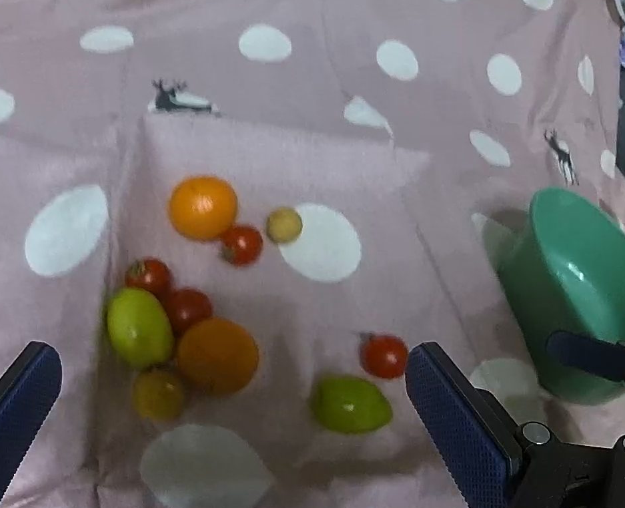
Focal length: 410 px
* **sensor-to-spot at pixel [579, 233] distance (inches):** 15
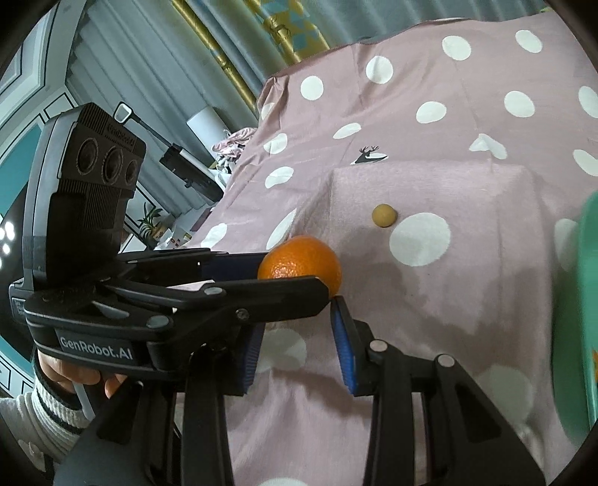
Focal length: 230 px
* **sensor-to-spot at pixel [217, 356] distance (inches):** 3
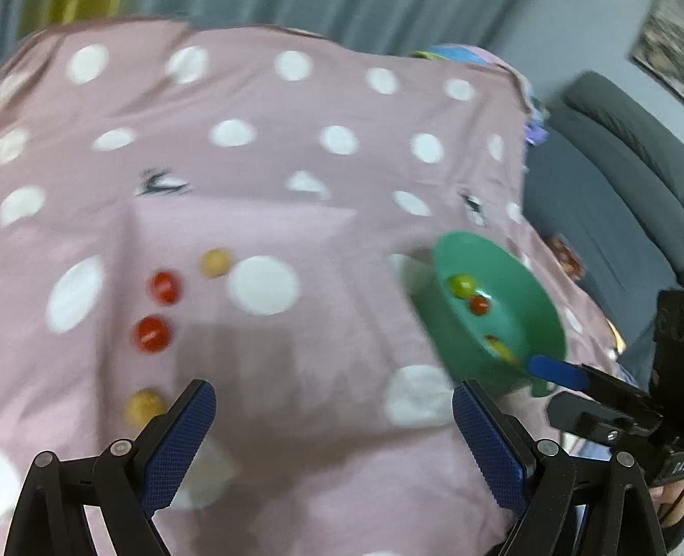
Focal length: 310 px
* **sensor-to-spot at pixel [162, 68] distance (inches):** 15
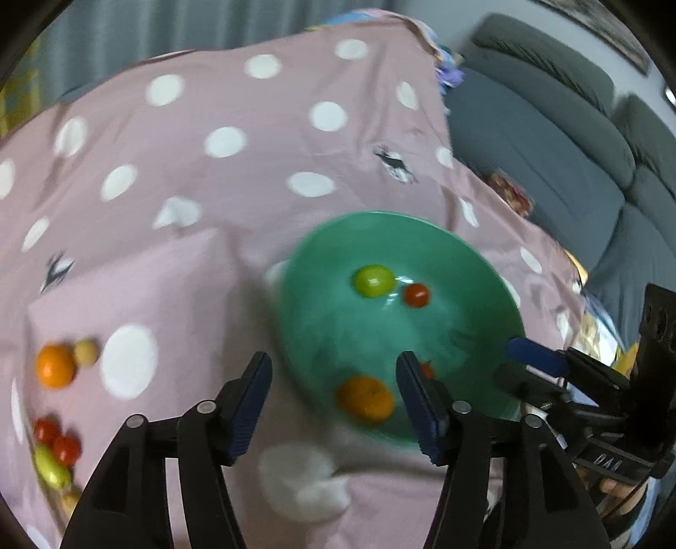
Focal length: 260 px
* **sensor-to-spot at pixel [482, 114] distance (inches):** 20
